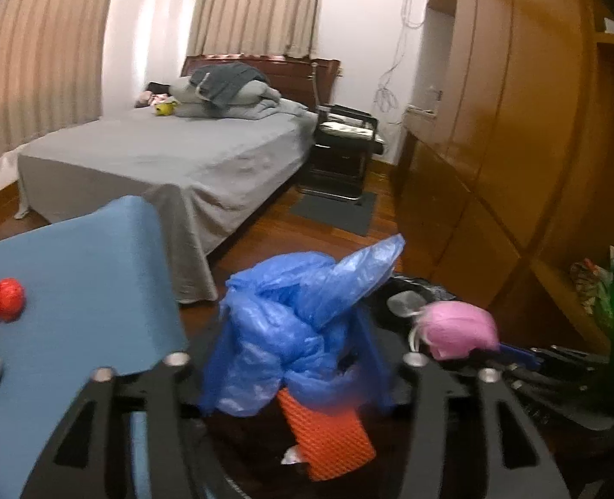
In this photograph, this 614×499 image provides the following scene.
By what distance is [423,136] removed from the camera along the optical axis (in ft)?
4.536

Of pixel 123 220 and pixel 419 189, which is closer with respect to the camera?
pixel 123 220

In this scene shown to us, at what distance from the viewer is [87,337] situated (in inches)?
7.60

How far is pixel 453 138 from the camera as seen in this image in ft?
2.890

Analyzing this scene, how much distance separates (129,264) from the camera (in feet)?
0.977

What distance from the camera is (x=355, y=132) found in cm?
158.0

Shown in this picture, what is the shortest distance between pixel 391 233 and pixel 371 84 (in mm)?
1559

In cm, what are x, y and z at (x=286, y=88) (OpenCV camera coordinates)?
(-19.2, -157.9, 222.3)

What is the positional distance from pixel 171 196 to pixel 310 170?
160.6 centimetres

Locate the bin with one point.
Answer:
(420, 291)

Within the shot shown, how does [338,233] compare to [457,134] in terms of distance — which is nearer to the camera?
[457,134]

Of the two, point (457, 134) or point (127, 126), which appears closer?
point (457, 134)

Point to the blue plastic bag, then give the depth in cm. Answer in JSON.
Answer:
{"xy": [296, 333], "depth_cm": 11.3}

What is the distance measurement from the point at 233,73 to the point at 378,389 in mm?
1840

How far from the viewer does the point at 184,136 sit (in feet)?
3.415

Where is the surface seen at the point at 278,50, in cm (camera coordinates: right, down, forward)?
(-26.7, -195.6, 203.2)

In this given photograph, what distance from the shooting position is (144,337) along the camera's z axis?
220 mm

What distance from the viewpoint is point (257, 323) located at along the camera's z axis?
109mm

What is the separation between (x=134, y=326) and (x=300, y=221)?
4.269 ft
